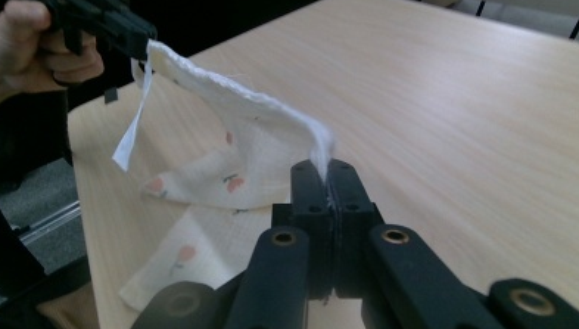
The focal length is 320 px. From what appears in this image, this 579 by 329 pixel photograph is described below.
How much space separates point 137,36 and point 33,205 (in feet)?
5.11

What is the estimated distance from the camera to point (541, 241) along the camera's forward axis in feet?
0.77

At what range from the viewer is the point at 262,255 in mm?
64

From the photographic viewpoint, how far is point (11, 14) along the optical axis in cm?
24.1

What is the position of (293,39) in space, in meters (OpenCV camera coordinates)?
(0.008, -0.213, 0.546)

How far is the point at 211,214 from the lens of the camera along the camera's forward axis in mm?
305

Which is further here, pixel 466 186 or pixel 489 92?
pixel 489 92

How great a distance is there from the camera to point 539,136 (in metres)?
0.30

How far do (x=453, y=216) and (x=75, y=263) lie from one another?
1.738 feet

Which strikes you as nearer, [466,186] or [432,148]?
[466,186]

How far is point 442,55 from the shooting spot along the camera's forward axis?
1.410 ft

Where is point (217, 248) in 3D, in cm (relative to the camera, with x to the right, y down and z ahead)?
(-6.2, 7.3, 27.7)

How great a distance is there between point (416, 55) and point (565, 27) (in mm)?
1651

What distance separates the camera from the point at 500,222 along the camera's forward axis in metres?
0.25

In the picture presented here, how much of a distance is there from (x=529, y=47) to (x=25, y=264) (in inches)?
30.63

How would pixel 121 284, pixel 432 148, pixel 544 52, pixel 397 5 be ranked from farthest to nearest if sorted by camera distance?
1. pixel 397 5
2. pixel 544 52
3. pixel 432 148
4. pixel 121 284

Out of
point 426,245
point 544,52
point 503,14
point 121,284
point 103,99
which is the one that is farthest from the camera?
point 503,14

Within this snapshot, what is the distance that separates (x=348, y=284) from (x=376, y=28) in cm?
52.2

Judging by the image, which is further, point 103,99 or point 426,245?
point 103,99

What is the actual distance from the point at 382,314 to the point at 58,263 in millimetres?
1416

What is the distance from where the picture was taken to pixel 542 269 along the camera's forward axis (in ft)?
0.72

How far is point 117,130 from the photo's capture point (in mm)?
443

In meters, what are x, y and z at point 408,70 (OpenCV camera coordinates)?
(0.156, -0.124, 0.418)
